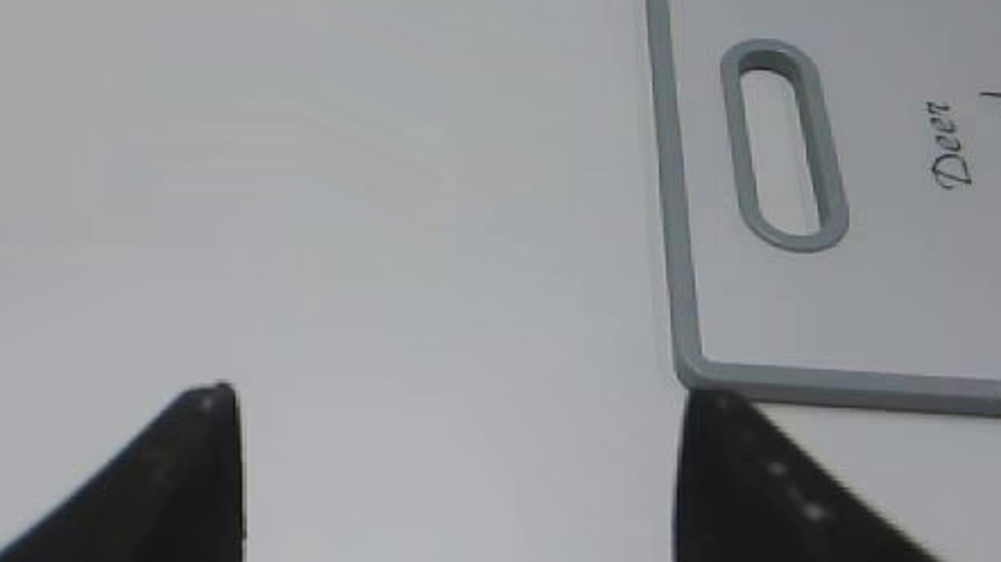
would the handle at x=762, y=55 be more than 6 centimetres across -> No
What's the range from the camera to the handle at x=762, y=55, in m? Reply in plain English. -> The z-distance from the camera to the handle at x=762, y=55 is 0.475 metres.
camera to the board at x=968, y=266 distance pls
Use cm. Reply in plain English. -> Measured from the camera, the board at x=968, y=266 is 40.2 centimetres away.
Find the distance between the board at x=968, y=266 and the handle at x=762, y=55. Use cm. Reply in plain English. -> The direct distance between the board at x=968, y=266 and the handle at x=762, y=55 works out to 12.3 centimetres.
